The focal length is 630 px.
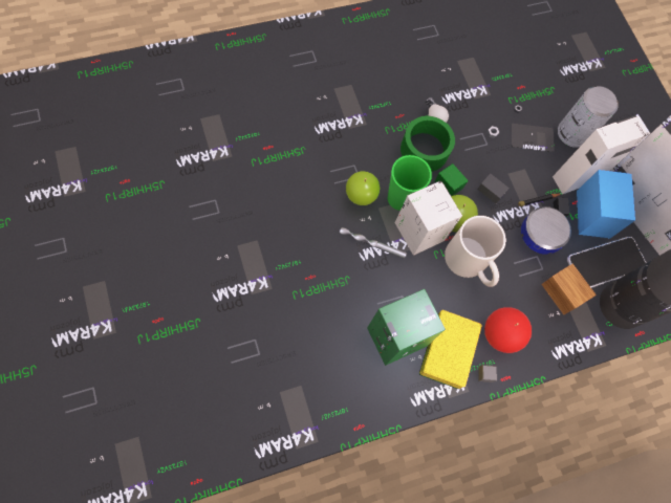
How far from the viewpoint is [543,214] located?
1.16 metres

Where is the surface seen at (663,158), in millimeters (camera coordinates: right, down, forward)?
(559, -158, 1073)

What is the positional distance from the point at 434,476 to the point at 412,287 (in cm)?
77.7

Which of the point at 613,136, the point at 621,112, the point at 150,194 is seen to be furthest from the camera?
the point at 621,112

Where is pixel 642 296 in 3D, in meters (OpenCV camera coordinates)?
(0.498, 0.072, 1.020)

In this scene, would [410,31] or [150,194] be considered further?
[410,31]

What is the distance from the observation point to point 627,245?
3.879ft

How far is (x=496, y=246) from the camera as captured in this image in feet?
3.60

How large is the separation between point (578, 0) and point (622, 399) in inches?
43.11

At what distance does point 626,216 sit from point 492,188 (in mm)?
238

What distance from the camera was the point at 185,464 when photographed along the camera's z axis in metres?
0.99

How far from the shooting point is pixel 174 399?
1021 mm

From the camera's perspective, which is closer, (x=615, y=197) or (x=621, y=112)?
(x=615, y=197)

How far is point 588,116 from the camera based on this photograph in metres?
1.16

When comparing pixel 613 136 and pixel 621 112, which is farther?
pixel 621 112

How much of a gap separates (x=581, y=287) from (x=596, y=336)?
9.8 centimetres

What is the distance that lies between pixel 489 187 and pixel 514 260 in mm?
145

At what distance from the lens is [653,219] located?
45.66 inches

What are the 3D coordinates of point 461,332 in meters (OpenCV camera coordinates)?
(0.215, 0.138, 1.067)

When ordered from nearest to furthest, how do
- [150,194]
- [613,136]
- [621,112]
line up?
[613,136] < [150,194] < [621,112]

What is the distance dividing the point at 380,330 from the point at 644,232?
57.3 cm

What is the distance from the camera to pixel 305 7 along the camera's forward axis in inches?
85.02

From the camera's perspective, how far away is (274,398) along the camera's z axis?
103.6 centimetres
